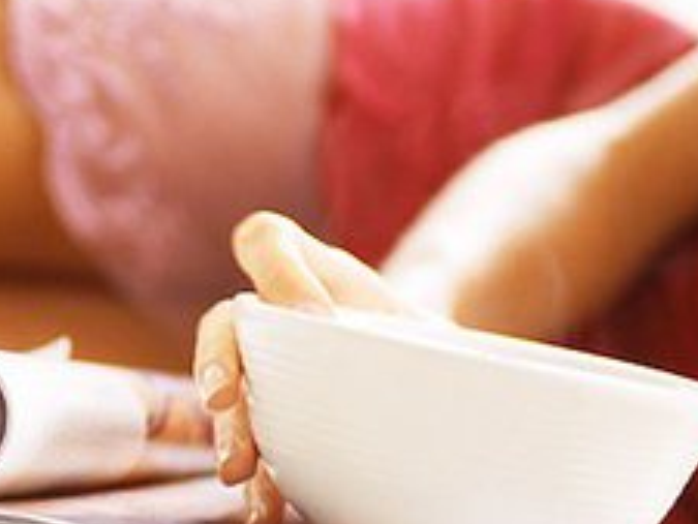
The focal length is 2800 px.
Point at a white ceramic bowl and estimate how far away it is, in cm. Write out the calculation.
Location: (466, 457)
Edge pixels: (255, 420), (677, 488)
Size in pixels = sqrt((677 - 255)^2 + (488 - 420)^2) = 427 px
Physical size ≈ 12.0 cm
Depth = focal length * physical size / size in pixels = 2800 * 12.0 / 427 = 78.7 cm
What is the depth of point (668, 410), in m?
0.78
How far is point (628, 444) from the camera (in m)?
0.78
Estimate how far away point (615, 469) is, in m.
0.78
